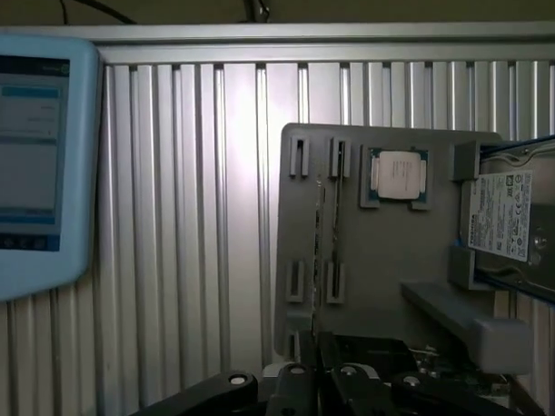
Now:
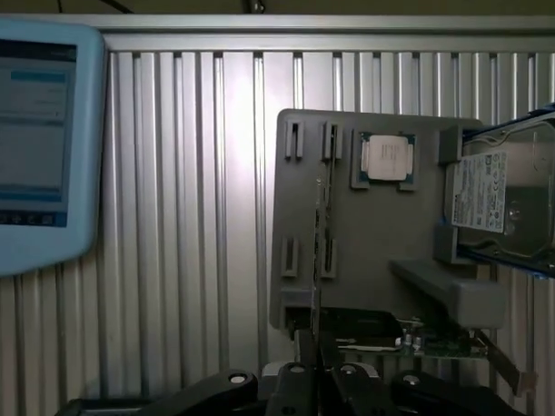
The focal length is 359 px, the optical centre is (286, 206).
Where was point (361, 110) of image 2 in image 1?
[371, 123]
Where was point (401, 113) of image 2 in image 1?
[412, 126]
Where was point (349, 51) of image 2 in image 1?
[357, 61]
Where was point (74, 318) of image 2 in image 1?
[70, 343]
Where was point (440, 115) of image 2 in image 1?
[454, 128]
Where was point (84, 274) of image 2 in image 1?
[79, 297]
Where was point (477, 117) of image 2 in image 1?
[494, 130]
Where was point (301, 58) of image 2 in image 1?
[306, 69]
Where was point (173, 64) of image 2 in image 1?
[171, 77]
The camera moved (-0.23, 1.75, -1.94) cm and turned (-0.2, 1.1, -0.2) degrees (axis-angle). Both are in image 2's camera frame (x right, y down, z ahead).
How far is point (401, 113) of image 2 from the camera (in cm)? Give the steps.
Same point in image 1: (412, 126)
Lens distortion: small
Corrected for the turn = (412, 126) rotated by (0.2, -1.1, 0.2) degrees = (405, 126)
Disparity in y = 126 - 113 = 13 px
Pixels from centre = 126 - 206 = -80 px
Depth = (focal length * move down - pixels from centre * move ahead) / disparity = (359 * 1.75 - (-80) * (-1.94)) / 13 = (628.25 - 155.2) / 13 = 473.05 / 13 = 36.4 cm
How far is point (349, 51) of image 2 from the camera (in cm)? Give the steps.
Same point in image 1: (357, 61)
Lens distortion: small
Corrected for the turn = (357, 61) rotated by (0.2, -1.1, 0.2) degrees = (350, 60)
Disparity in y = 60 - 51 = 9 px, too small to triangulate
Depth by eye: about 35.9 cm
